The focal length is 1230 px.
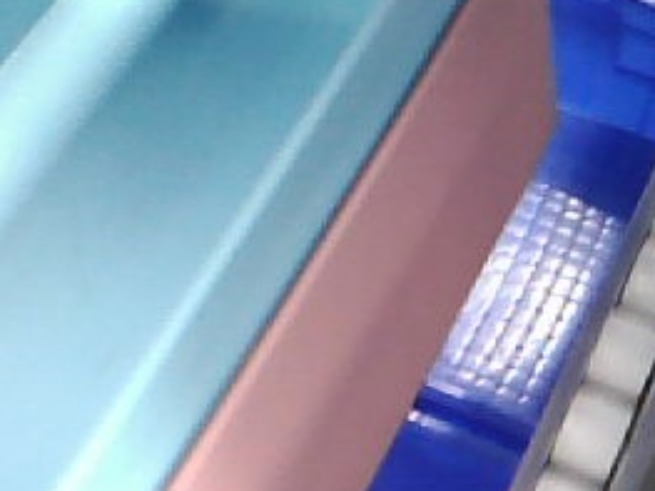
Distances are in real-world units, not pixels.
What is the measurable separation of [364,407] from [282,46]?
0.567ft

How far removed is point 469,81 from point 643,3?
2.403 ft

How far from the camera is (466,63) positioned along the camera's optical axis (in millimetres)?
352

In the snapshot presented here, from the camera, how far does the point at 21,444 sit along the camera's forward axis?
0.393m

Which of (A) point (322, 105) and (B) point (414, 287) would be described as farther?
(B) point (414, 287)

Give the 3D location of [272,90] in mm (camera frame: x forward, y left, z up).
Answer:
(461, 20, 56)

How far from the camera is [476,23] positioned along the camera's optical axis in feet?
1.146

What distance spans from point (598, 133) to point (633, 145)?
36mm

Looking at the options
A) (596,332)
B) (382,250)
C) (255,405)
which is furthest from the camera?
(596,332)

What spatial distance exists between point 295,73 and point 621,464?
185 millimetres

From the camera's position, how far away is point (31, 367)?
16.14 inches

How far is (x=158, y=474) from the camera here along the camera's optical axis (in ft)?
0.876

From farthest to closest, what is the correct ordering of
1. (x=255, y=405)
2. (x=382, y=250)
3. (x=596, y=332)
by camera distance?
1. (x=596, y=332)
2. (x=382, y=250)
3. (x=255, y=405)

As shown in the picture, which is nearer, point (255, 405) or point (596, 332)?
point (255, 405)

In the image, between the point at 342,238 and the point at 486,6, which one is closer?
the point at 342,238

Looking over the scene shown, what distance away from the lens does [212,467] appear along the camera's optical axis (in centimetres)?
27.9

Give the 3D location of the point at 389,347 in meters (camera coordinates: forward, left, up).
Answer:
(0.358, -0.018, -0.030)

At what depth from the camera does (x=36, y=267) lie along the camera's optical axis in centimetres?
43.6

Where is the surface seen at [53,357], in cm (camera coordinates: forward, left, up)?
(41.1, 8.9, -3.7)

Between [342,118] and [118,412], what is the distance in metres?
0.093

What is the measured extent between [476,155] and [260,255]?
0.394 feet

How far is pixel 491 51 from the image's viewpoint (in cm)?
36.5

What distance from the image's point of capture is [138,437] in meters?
0.255
